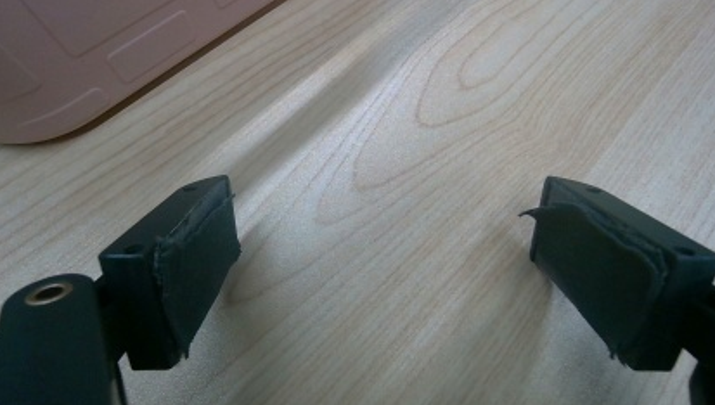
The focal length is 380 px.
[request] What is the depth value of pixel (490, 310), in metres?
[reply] 0.096 m
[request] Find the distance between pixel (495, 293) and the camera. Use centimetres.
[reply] 9.8 cm
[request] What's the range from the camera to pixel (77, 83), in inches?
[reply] 4.1 in
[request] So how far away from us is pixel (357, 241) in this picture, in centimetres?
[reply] 10.4 cm
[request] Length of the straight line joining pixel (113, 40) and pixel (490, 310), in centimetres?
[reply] 12.7 cm
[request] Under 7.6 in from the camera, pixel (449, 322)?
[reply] yes
